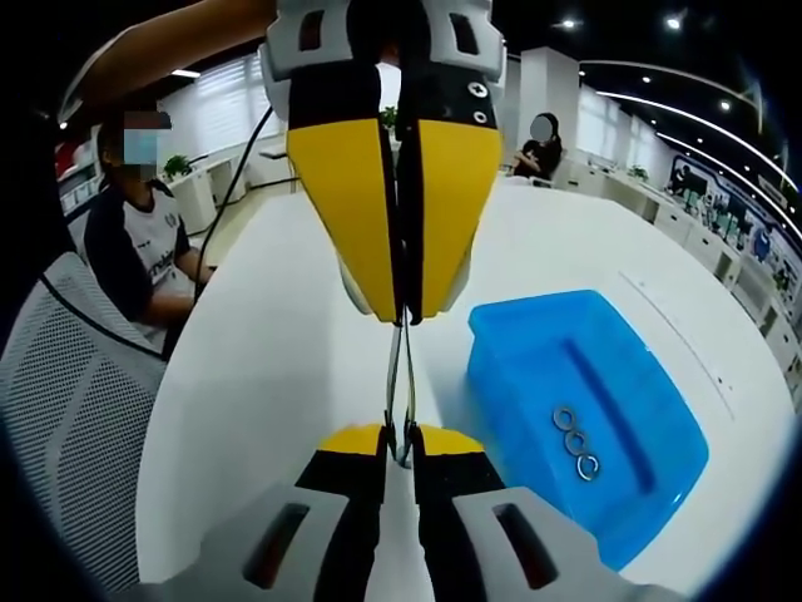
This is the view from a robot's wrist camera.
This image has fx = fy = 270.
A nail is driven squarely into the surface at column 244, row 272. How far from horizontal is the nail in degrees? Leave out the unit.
90
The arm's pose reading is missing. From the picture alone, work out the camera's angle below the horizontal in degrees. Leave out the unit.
39
